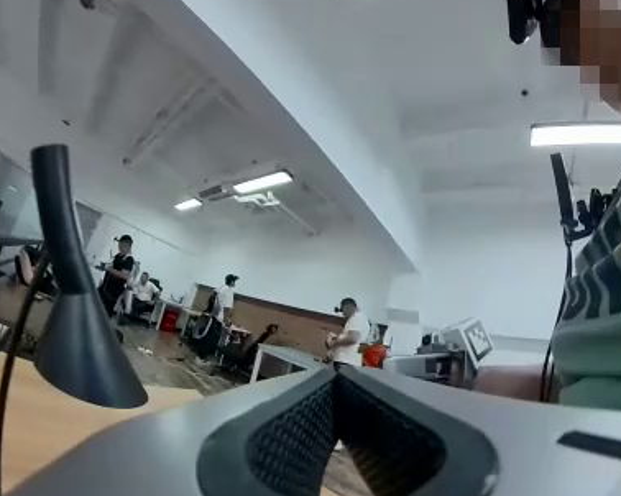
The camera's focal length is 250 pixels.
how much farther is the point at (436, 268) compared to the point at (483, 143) By about 80 centimetres.
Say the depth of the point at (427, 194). Depth: 297 centimetres.
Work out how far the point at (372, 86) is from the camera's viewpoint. The point at (372, 86) sits about 191 centimetres away.
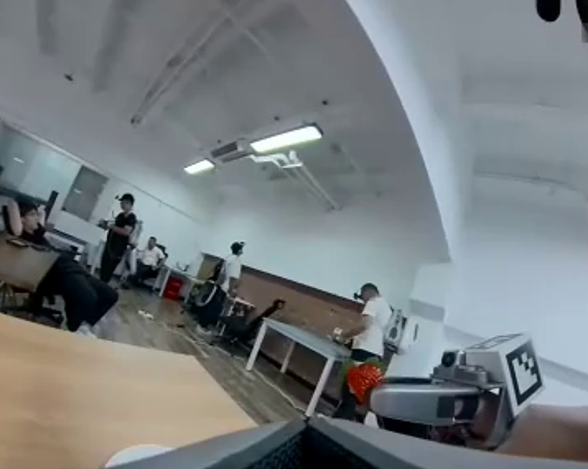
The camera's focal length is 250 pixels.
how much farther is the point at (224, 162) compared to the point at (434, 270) By about 165 centimetres.
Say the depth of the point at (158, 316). Depth: 359 centimetres.
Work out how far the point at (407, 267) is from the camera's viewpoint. The point at (407, 267) sits about 294 centimetres away.
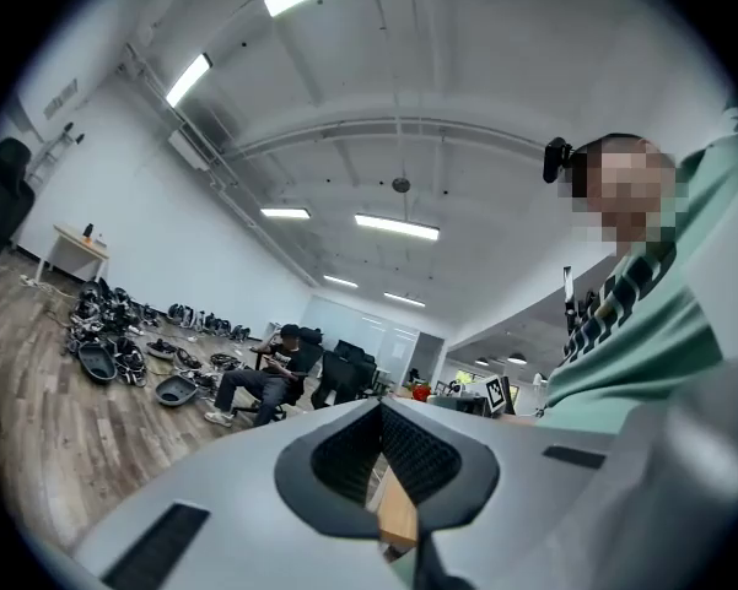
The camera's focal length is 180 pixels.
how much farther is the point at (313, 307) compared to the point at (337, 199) By about 291 centimetres.
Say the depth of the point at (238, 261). Depth: 413 centimetres.
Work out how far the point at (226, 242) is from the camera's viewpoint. The point at (226, 242) sits about 370 centimetres away.
